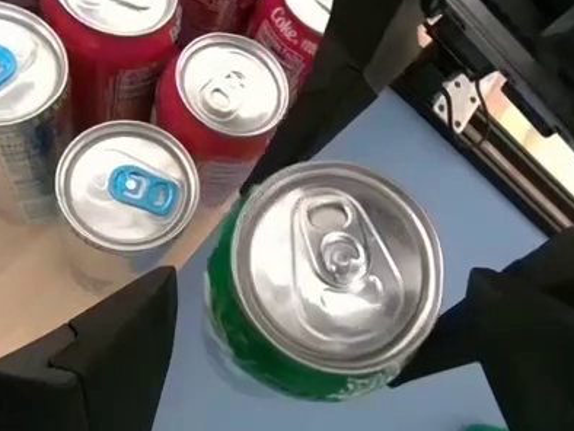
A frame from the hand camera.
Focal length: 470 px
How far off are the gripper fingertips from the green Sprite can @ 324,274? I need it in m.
Close to 0.007 m.
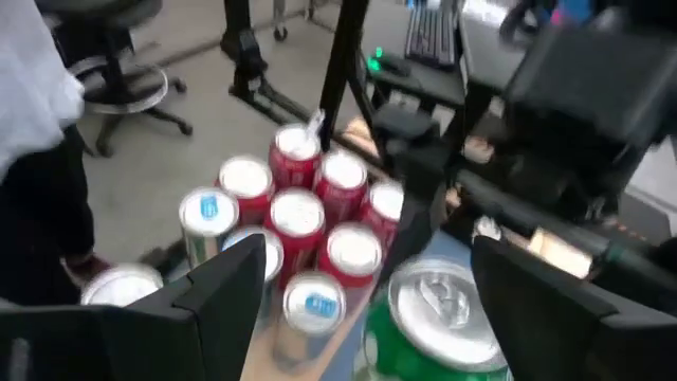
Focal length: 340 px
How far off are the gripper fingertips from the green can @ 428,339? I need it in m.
Close to 0.040 m.
